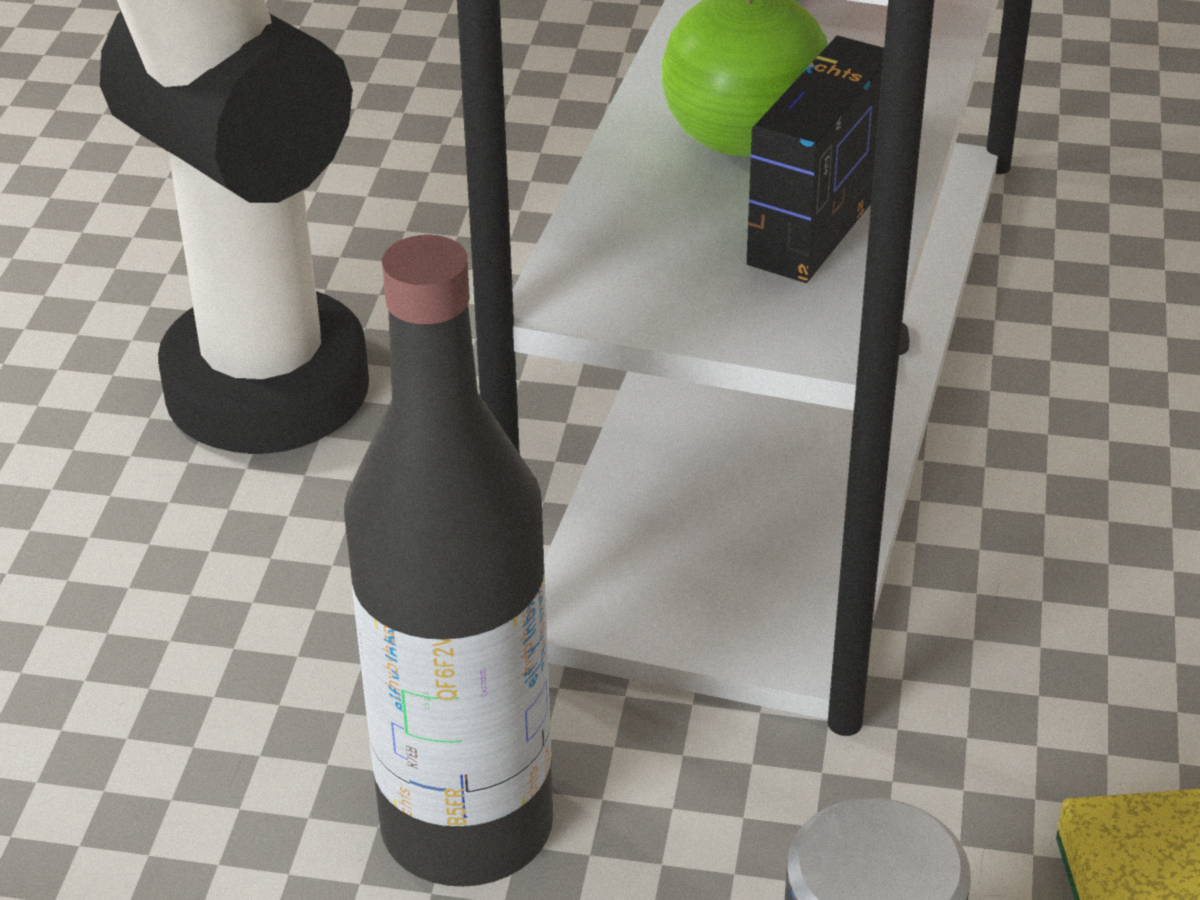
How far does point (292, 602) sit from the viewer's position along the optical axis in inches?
42.63

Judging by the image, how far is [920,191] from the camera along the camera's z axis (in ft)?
3.27

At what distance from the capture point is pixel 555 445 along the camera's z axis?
116.9 centimetres

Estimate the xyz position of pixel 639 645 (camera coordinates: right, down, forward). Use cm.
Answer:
(1.8, 9.1, 104.1)

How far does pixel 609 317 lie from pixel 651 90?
0.18 metres

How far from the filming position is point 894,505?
111.2cm

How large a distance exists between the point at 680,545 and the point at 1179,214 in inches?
16.65

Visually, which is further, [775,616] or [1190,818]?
[775,616]

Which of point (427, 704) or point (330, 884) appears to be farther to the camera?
point (330, 884)

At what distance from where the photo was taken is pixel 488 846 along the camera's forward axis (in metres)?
0.94

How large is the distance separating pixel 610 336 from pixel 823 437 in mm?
261

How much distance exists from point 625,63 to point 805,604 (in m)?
0.52

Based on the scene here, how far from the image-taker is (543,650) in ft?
2.95

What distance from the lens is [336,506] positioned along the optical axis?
113.5cm

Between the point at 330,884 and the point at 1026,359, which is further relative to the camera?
the point at 1026,359

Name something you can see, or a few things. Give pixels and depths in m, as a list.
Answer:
- box [814, 161]: 0.903 m

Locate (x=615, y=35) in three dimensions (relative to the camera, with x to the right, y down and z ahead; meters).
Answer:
(0.010, -0.274, 1.483)

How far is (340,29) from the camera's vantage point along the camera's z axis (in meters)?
1.49
